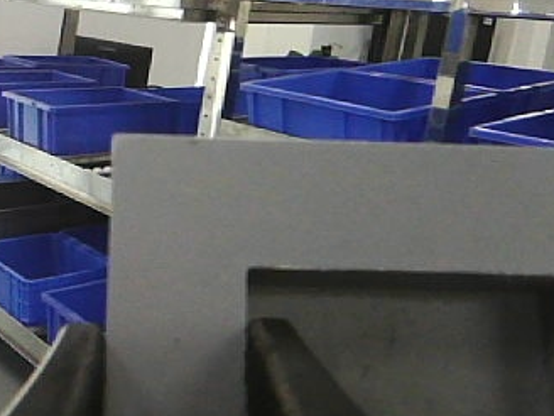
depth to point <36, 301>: 253 cm.
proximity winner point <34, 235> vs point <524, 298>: Point <524, 298>.
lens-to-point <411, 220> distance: 13 cm.
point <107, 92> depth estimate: 278 cm.
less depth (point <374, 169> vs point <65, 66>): Point <374, 169>.
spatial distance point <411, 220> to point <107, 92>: 274 cm.
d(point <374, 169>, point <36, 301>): 253 cm.
